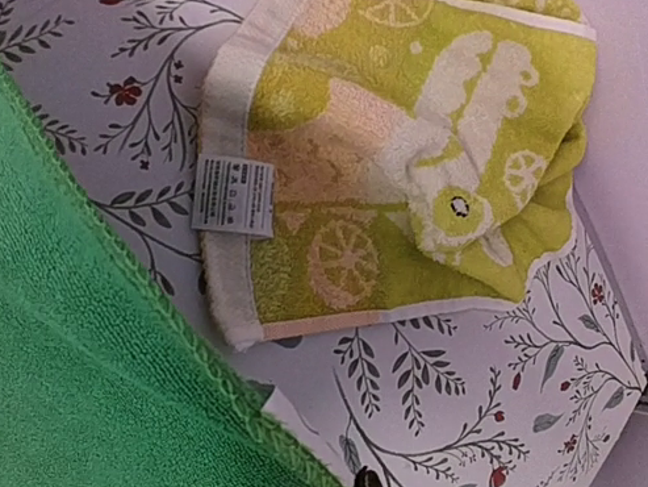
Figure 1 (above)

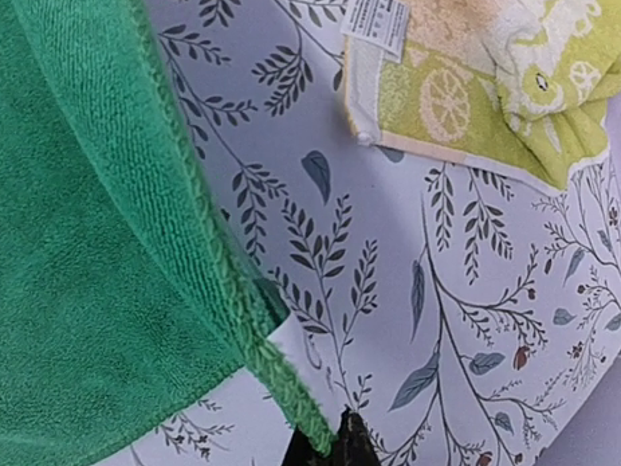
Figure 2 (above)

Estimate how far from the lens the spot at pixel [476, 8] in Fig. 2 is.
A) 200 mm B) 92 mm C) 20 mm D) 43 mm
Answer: A)
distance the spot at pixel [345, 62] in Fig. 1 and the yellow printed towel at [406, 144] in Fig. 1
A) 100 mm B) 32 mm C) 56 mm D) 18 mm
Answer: C)
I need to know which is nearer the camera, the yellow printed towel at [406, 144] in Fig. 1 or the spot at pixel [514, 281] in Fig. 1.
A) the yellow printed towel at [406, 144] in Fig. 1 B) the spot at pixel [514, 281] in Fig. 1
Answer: A)
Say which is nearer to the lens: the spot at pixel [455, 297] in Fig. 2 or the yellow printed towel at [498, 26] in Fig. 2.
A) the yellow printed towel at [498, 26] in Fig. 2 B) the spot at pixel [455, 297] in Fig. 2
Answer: A)
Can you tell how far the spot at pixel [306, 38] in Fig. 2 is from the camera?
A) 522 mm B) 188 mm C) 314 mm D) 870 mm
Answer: B)
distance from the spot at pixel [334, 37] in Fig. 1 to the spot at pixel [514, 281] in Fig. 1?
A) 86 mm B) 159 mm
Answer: B)
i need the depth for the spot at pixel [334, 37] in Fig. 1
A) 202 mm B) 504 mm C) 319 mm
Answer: A)
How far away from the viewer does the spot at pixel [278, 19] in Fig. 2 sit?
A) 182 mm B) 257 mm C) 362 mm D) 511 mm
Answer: A)
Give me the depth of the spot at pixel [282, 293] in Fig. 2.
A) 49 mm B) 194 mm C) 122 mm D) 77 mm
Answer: B)
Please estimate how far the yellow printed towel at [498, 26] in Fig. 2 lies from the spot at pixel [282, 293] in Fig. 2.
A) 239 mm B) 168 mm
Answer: B)
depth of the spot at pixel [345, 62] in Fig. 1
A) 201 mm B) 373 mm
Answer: A)
